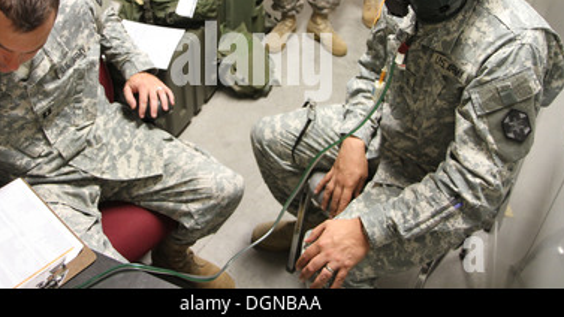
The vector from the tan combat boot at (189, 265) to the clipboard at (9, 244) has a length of 59 centimeters.
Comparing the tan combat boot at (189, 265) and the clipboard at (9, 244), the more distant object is the tan combat boot.
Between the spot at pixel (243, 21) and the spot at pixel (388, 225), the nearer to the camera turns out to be the spot at pixel (388, 225).
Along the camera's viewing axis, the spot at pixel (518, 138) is 118 centimeters out.
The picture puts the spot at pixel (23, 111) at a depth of 136 centimeters.
